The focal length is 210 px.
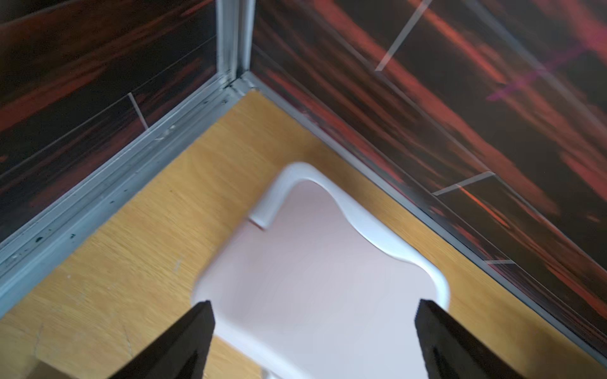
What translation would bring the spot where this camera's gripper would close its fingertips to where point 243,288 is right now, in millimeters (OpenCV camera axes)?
(-50, 16, 61)

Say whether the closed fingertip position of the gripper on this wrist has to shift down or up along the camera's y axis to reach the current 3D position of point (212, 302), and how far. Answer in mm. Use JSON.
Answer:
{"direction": "down", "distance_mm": 21}

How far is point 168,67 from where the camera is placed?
318 mm

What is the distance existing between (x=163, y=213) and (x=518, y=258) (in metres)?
0.623

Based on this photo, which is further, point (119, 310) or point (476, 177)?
point (476, 177)

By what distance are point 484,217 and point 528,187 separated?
94 mm

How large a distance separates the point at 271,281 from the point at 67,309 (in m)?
0.247

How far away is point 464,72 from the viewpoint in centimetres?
24.2

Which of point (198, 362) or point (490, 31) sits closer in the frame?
point (198, 362)

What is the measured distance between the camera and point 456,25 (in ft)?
0.715

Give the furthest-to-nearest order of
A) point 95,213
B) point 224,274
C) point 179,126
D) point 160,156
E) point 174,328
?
point 179,126, point 160,156, point 95,213, point 224,274, point 174,328

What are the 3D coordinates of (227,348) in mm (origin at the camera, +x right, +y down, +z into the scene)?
(-105, 184, 267)

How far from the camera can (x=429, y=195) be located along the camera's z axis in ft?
1.350

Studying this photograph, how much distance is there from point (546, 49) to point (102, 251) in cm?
51.1

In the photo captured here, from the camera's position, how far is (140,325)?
24.5cm

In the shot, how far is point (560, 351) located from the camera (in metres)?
0.476

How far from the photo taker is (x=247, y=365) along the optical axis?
269 millimetres

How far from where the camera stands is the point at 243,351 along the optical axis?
14.4cm

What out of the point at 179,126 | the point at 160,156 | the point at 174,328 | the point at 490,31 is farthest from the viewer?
the point at 179,126

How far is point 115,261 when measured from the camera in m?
0.256

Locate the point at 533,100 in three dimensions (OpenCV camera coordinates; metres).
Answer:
(0.239, -0.093, 0.228)

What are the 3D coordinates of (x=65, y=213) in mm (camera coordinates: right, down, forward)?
(-319, 25, 275)

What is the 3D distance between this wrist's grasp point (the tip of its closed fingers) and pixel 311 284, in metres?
0.082

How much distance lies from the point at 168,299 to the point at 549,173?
505 mm

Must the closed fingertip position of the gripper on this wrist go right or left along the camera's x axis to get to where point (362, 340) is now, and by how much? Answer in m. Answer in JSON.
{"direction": "right", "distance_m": 0.042}

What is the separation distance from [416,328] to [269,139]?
1.176ft

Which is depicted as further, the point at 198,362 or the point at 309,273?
the point at 309,273
